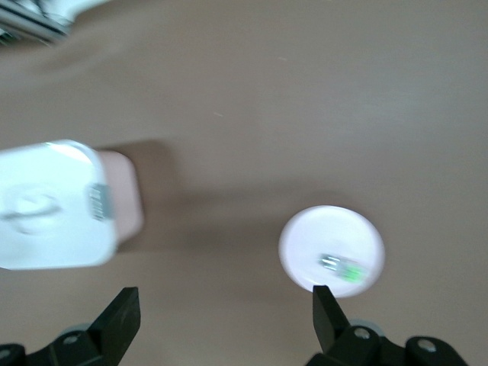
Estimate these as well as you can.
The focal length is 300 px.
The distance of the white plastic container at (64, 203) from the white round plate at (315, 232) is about 48.3 centimeters.
